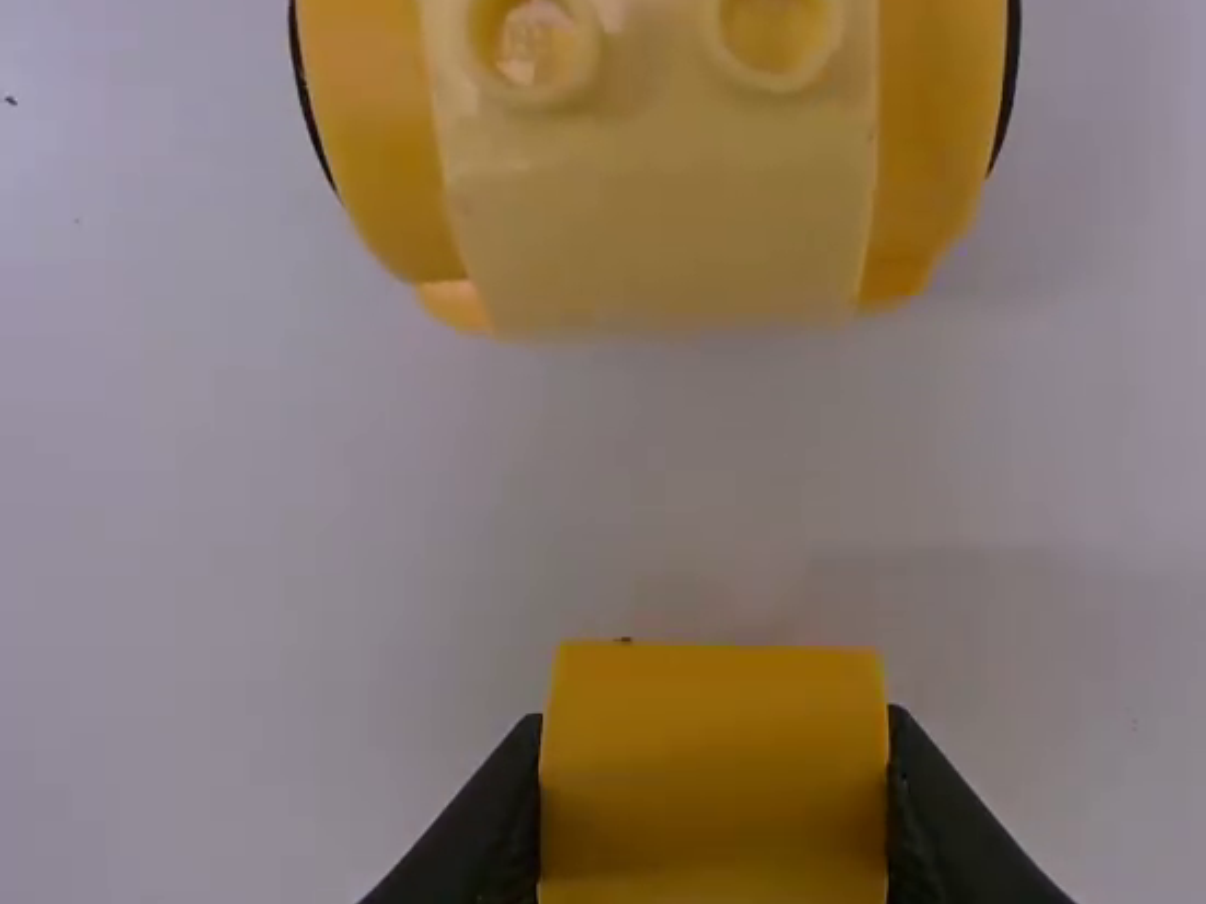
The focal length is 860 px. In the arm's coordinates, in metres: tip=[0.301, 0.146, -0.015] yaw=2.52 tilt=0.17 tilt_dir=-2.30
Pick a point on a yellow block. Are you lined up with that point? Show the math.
Yellow block: at (710, 784)
Where the gripper would land: (709, 760)
Offset right in the image ~ 0.001 m
Offset up in the image ~ 0.008 m (measured in the arm's xy plane; from this camera angle, the point appears below the landing spot)
Image right, in the arm's axes = (cos(yaw), sin(yaw)) = (cos(2.52), sin(2.52)) = (-0.813, 0.582)
Image up, in the arm's axes = (-sin(yaw), cos(yaw)) = (-0.582, -0.813)
Move = offset right * image right + offset up * image up = 0.001 * (-0.813, 0.582) + 0.008 * (-0.582, -0.813) = (-0.005, -0.006) m
New position = tip + move = (0.301, 0.146) + (-0.005, -0.006) = (0.296, 0.140) m
Length of the move = sqrt((-0.005)**2 + (-0.006)**2) = 0.008 m
Lined up (within 0.02 m)? 0.008 < 0.02, so yes
